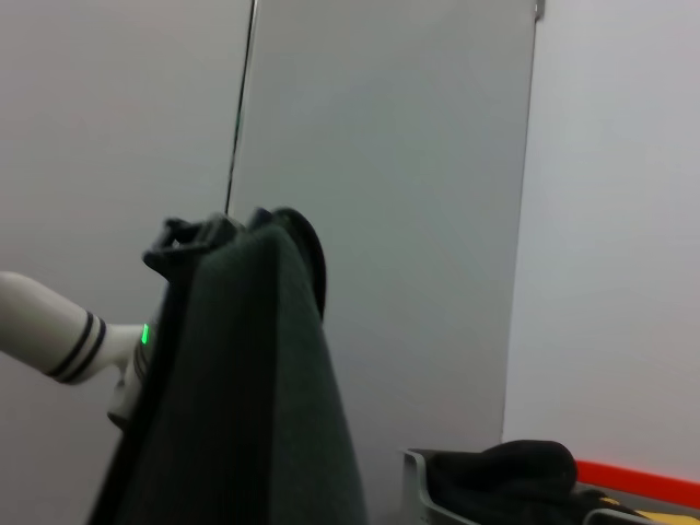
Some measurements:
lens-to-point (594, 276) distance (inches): 29.1
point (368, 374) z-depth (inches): 30.1
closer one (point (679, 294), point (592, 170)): point (679, 294)
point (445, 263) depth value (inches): 31.8
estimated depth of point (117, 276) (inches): 26.8
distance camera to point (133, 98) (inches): 27.4
